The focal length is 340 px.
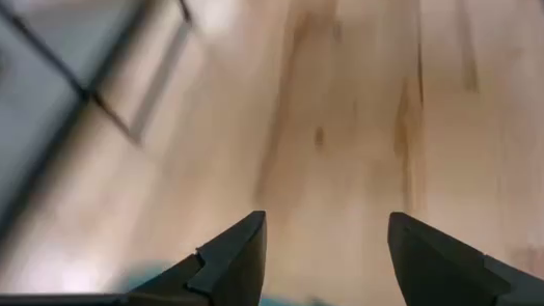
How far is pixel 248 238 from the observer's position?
0.274 ft

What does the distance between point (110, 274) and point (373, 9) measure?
1.109 feet

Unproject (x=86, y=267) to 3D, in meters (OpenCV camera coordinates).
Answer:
(-0.146, 0.090, 0.272)

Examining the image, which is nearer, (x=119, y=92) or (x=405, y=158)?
(x=405, y=158)

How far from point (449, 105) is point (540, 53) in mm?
89

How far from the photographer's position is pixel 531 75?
249 mm

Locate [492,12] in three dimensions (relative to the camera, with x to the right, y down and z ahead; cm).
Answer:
(20.1, -12.8, 29.4)

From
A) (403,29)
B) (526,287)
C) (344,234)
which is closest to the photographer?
(526,287)

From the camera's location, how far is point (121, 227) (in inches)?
11.13

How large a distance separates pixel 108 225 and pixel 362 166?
0.214 m

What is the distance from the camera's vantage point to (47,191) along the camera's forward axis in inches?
13.05

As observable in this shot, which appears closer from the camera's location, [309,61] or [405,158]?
[405,158]

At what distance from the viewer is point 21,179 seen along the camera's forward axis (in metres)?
0.352

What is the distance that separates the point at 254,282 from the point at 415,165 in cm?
18.7

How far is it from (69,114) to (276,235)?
0.954ft

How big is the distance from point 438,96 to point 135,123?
0.284 metres

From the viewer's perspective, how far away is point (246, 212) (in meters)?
0.257

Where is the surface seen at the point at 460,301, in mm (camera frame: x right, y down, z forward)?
(38, 30, 63)

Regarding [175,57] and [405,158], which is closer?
[405,158]

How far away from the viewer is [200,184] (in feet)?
0.931

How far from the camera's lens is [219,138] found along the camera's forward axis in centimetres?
30.6

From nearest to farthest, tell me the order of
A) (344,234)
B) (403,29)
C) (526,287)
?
1. (526,287)
2. (344,234)
3. (403,29)

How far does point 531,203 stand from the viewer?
0.653 ft
